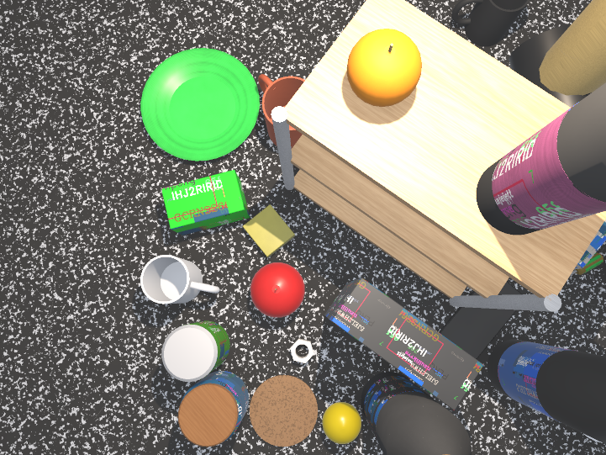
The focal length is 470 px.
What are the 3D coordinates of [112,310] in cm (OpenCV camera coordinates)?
(-29.8, 13.0, 74.0)

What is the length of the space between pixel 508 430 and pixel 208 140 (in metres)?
0.648

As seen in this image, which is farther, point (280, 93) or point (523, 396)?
point (280, 93)

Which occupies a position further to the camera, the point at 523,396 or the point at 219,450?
the point at 219,450

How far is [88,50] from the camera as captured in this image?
80.5cm

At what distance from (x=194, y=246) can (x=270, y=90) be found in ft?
0.882

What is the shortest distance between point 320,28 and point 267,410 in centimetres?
62.9

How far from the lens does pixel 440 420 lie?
47.4cm

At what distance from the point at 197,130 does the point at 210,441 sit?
46.9cm

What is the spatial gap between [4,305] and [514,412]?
0.804 metres

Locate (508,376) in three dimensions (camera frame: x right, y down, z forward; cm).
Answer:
(28.3, 20.4, 64.6)

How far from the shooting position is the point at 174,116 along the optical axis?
0.782 metres

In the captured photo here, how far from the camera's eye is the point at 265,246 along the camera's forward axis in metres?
0.731

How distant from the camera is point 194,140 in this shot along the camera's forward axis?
77.4 cm

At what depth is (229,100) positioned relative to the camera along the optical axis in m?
0.786

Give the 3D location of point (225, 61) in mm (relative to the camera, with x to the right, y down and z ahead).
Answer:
(-128, -274, 783)

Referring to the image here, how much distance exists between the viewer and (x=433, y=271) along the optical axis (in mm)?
734

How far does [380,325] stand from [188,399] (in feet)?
0.906

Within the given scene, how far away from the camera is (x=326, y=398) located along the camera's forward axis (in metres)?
0.718

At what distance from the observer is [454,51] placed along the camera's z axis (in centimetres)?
48.2
